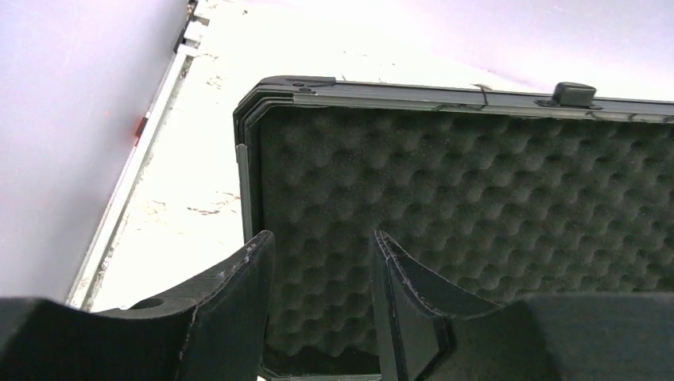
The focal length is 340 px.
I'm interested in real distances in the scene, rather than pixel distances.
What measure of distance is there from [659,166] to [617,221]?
0.043m

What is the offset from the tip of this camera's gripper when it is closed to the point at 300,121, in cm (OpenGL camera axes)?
(-1.3, 5.6, -2.7)

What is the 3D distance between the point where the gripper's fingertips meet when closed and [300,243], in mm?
71

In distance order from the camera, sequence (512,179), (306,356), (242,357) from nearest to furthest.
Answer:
(242,357), (512,179), (306,356)

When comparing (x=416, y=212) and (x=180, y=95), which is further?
(x=180, y=95)

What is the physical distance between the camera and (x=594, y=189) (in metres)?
0.218

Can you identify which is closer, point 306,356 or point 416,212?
point 416,212

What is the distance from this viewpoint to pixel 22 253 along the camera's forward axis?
26.0cm

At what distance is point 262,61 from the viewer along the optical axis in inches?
14.26

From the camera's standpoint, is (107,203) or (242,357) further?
(107,203)

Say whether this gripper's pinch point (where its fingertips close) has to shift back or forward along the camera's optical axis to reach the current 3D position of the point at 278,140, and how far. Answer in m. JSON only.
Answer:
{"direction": "forward", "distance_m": 0.032}

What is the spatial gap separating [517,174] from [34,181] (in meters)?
0.338

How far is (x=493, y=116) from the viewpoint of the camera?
0.183 m

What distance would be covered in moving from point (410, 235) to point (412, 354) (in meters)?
0.159

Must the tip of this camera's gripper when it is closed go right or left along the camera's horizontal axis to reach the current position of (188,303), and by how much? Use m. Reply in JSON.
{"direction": "left", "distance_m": 0.024}

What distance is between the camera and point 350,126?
18.0cm

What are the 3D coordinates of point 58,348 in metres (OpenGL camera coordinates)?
(-0.031, -0.017, -0.037)

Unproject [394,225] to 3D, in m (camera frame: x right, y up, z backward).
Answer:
(0.034, -0.019, -0.219)

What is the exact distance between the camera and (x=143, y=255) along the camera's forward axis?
1.026ft

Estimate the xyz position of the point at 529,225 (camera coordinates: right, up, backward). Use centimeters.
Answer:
(12.7, -2.1, -23.0)

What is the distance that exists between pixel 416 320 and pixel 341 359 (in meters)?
0.219

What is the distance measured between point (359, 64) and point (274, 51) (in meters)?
0.092

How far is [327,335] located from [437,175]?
0.144 meters

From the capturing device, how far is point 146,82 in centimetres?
34.8

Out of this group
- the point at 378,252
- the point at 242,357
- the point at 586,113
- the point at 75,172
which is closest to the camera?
the point at 242,357

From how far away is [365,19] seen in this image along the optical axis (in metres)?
0.350

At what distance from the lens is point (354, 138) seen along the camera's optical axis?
0.606 feet
